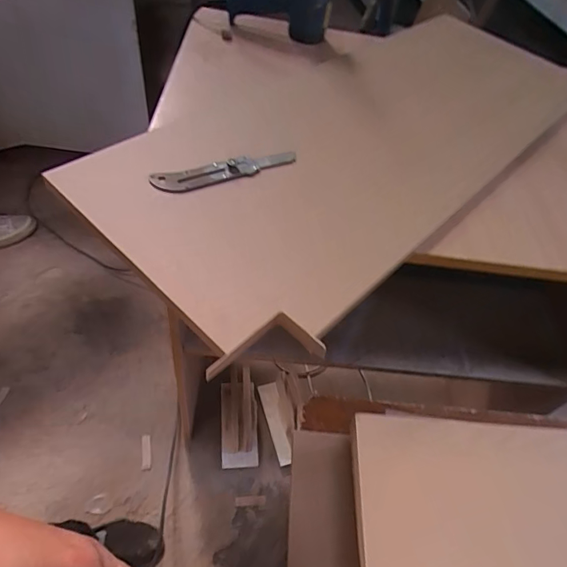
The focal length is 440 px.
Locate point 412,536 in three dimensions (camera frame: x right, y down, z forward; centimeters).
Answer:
(12.9, 25.4, 43.9)

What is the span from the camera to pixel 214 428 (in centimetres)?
119.2

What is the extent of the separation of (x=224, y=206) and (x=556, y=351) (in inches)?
35.13

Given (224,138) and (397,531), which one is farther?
(224,138)

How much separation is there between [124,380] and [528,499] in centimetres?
107.1

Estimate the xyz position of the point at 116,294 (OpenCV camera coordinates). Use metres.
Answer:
(-0.552, 0.035, 1.452)

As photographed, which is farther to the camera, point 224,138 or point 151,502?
point 151,502

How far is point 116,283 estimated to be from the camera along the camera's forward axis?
1.478 meters

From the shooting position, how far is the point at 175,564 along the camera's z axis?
1018 millimetres

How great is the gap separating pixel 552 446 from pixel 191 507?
0.897 metres

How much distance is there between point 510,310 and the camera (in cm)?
101.2

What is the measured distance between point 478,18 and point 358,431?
161.3cm

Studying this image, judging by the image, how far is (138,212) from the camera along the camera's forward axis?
1.884 feet

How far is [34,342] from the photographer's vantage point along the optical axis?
4.410 ft

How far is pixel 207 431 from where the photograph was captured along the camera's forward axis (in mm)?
1185

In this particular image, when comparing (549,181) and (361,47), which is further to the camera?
(361,47)

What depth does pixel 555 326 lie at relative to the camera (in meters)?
1.014

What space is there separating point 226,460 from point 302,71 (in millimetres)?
945

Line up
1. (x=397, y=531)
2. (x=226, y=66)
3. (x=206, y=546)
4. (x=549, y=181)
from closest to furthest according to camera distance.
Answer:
(x=397, y=531) → (x=549, y=181) → (x=226, y=66) → (x=206, y=546)

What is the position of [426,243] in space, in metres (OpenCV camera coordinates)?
(0.173, -0.049, 0.528)

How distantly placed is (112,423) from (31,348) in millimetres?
381

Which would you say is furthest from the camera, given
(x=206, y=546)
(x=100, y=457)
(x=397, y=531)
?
(x=100, y=457)

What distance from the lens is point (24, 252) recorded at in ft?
4.928
